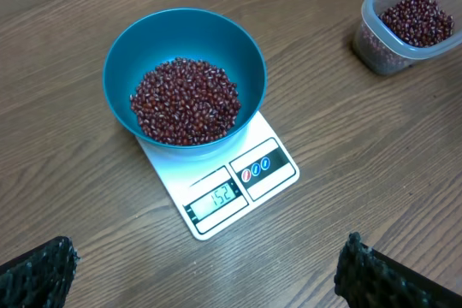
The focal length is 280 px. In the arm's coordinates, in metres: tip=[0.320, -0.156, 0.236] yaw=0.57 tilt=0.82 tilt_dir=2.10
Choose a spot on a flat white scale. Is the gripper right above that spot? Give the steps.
Flat white scale: at (230, 192)
Where the gripper would land: (200, 258)
Error right in the image ≈ 0.034 m
Error up in the image ≈ 0.073 m
Image right, in the arm's axes = (cos(yaw), sin(yaw)) = (cos(0.57), sin(0.57)) = (0.842, 0.540)
Image up, in the arm's axes = (-sin(yaw), cos(yaw)) = (-0.540, 0.842)
Move = error right × image right + error up × image up = 0.034 × (0.842, 0.540) + 0.073 × (-0.540, 0.842) = (-0.011, 0.080) m
New position = tip + move = (0.320, -0.156) + (-0.011, 0.080) = (0.309, -0.076) m
Distance to move = √((-0.011)² + 0.080²) = 0.081 m
Lined up (within 0.02 m)? 0.081 ≥ 0.02, so no
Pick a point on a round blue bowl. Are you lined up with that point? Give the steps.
Round blue bowl: at (126, 51)
Where the gripper would land: (200, 258)
Error right in the image ≈ -0.088 m
Error up in the image ≈ 0.212 m
Image right, in the arm's axes = (cos(yaw), sin(yaw)) = (cos(0.57), sin(0.57)) = (0.842, 0.540)
Image up, in the arm's axes = (-sin(yaw), cos(yaw)) = (-0.540, 0.842)
Move = error right × image right + error up × image up = -0.088 × (0.842, 0.540) + 0.212 × (-0.540, 0.842) = (-0.189, 0.131) m
New position = tip + move = (0.320, -0.156) + (-0.189, 0.131) = (0.131, -0.025) m
Distance to move = √((-0.189)² + 0.131²) = 0.230 m
Lined up (within 0.02 m)? 0.230 ≥ 0.02, so no
